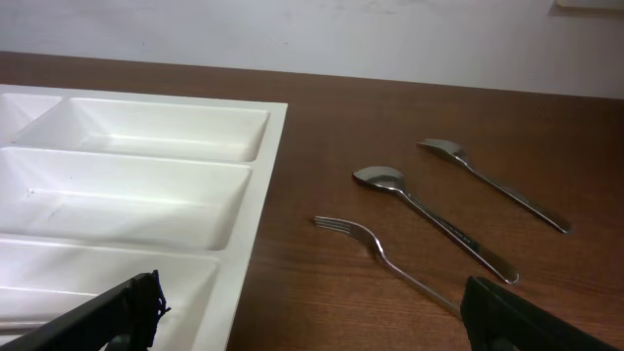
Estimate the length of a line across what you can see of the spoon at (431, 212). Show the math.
Actual size ~ 17.8 cm
Endpoints: (365, 168), (517, 270)
Size in pixels = sqrt((517 - 365)**2 + (270 - 168)**2) = 183 px
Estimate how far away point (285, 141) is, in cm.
41.9
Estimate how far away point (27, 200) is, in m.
0.317
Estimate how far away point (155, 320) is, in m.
0.093
